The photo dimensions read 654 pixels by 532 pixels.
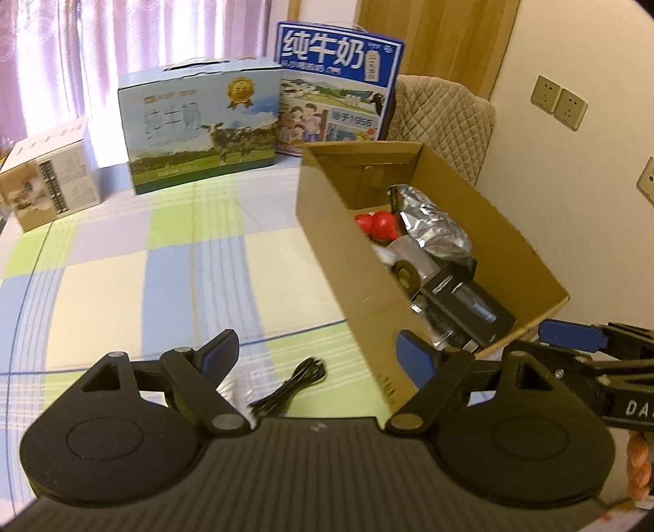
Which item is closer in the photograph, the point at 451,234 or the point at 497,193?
the point at 451,234

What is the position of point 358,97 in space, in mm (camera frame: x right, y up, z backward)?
(72, 297, -496)

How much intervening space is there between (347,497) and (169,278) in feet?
1.26

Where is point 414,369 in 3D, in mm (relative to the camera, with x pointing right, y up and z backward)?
(42, -47, -122)

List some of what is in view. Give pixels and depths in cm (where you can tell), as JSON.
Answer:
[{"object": "crumpled silver foil bag", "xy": [433, 225], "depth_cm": 42.0}, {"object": "tablecloth", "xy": [123, 278], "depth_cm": 35.3}, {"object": "smaller white box", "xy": [49, 176]}, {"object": "black rectangular case", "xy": [466, 303], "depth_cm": 34.6}]

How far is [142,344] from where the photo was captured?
0.30 meters

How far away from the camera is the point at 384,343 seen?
0.915 ft

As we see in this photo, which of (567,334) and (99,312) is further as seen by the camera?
(99,312)

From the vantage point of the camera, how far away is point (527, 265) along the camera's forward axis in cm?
31.6

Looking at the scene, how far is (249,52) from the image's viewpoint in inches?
43.38

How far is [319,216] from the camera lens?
1.249 ft

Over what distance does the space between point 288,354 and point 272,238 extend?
0.602 ft

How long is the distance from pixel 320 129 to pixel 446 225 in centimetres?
31.2

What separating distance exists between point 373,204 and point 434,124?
0.35 m

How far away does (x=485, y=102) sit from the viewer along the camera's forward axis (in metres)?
0.70

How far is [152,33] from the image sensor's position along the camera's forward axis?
0.88 meters

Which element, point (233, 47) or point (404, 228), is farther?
point (233, 47)

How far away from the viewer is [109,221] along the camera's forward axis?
0.42 m
